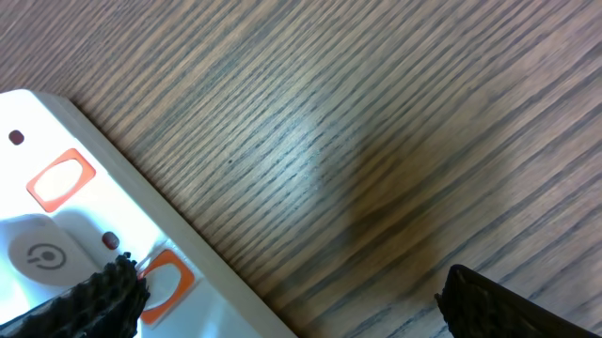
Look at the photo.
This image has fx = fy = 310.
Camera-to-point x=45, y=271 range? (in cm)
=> Somewhere near 8.4 cm.
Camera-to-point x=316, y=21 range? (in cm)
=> Somewhere near 12.3 cm.
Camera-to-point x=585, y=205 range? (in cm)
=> Somewhere near 10.7 cm.
